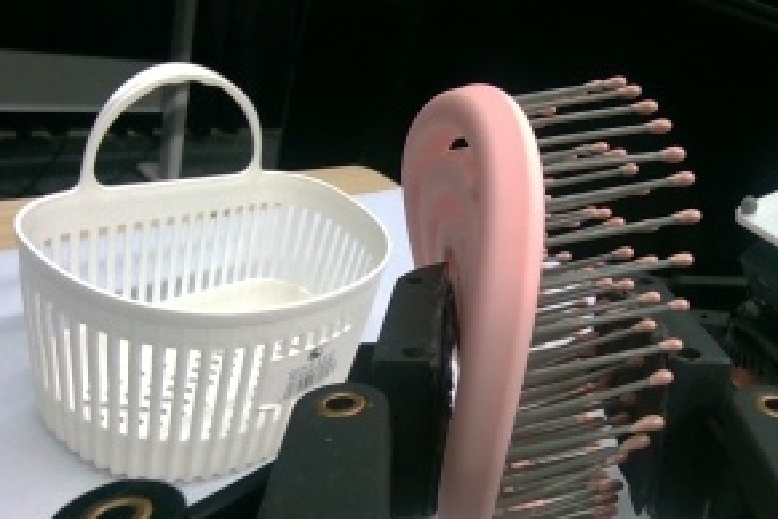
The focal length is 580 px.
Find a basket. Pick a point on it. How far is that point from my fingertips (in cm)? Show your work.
Where the fingertips would meet: pixel (522, 314), depth: about 11.4 cm
Basket: pixel (199, 279), depth: about 32.7 cm
Ahead = object depth - fingertip depth = 32.7 - 11.4 = 21.3 cm
Right of the fingertips: about -16.5 cm
Down from the fingertips: about -0.5 cm
Total distance = sqrt(ahead^2 + right^2 + down^2) = sqrt(21.3^2 + (-16.5)^2 + (-0.5)^2) = 26.9 cm
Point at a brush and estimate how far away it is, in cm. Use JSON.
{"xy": [522, 172], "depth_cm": 7.4}
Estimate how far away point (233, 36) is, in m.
2.055
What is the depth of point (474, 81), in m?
1.571
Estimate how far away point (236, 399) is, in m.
0.244
